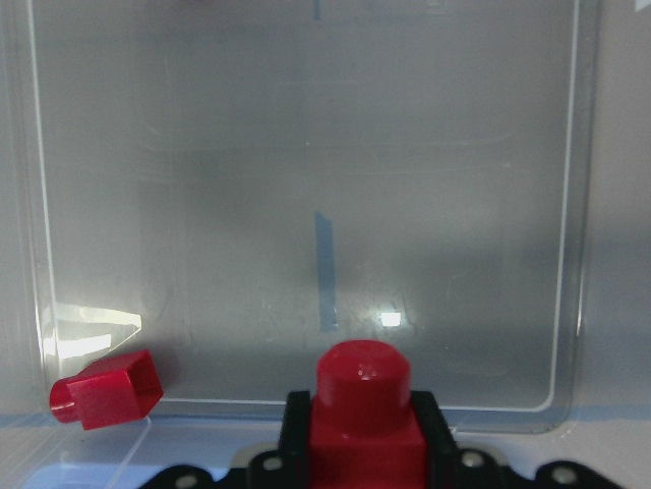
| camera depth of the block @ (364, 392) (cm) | 12.3 |
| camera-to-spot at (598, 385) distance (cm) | 27.9 |
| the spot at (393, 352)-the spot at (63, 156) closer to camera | spot at (393, 352) |
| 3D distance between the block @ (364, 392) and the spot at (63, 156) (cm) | 24.8 |
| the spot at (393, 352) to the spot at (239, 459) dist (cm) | 8.9 |
